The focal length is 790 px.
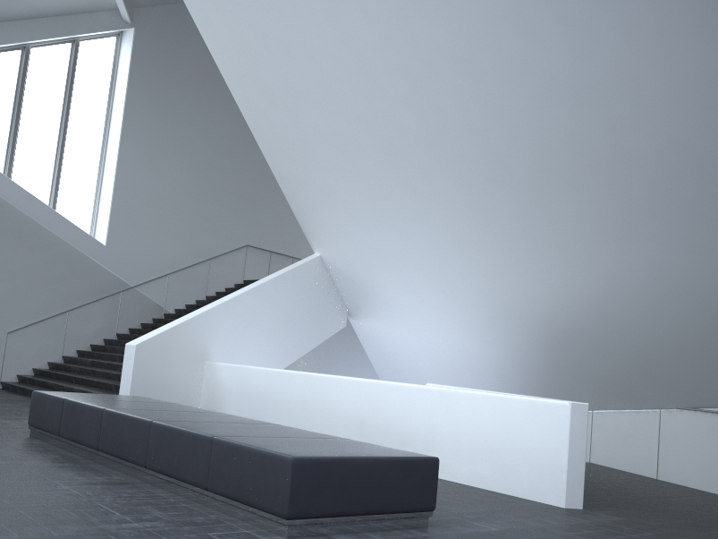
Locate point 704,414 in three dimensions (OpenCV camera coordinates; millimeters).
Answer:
(4878, 2041, 11171)

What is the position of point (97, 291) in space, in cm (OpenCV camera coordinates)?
(-665, 56, 2016)

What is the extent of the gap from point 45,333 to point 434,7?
44.5ft

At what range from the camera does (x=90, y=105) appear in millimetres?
20691

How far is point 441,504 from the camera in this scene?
7677 mm

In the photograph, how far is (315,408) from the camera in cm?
1173

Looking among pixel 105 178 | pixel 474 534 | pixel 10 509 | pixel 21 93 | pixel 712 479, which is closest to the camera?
pixel 10 509

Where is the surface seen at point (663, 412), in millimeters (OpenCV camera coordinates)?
(4621, 2161, 11982)

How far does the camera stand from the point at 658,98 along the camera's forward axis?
7.85 metres

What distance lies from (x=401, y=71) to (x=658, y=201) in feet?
12.6

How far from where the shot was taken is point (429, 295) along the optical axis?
50.2 ft

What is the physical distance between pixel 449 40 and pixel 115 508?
6457mm

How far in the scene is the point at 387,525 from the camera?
244 inches

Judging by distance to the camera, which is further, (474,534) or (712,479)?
(712,479)

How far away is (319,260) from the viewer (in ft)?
59.7

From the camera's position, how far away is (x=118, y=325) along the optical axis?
20.7 m

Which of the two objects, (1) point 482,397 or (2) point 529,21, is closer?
(2) point 529,21

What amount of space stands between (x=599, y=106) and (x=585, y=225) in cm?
207

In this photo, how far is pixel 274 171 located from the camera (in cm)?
1662

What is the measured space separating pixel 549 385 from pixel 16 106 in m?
13.8

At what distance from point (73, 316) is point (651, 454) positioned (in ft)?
45.4

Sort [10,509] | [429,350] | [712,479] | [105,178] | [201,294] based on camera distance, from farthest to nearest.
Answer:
1. [201,294]
2. [105,178]
3. [429,350]
4. [712,479]
5. [10,509]

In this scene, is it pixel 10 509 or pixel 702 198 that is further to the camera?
pixel 702 198
